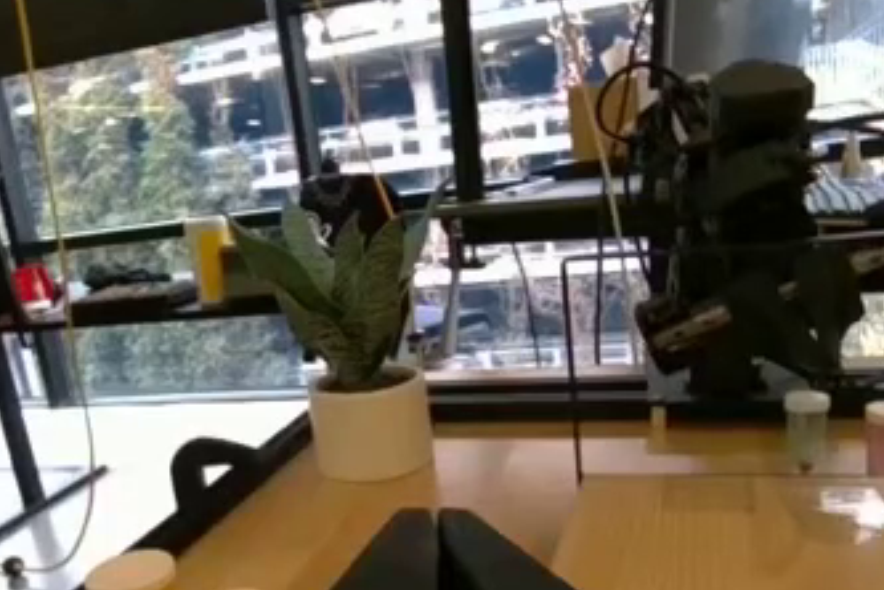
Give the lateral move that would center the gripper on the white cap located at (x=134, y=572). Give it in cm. left: 12.5
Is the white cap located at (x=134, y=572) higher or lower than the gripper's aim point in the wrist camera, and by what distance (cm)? down: 17.4
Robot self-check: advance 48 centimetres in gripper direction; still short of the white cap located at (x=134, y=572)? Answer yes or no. No.
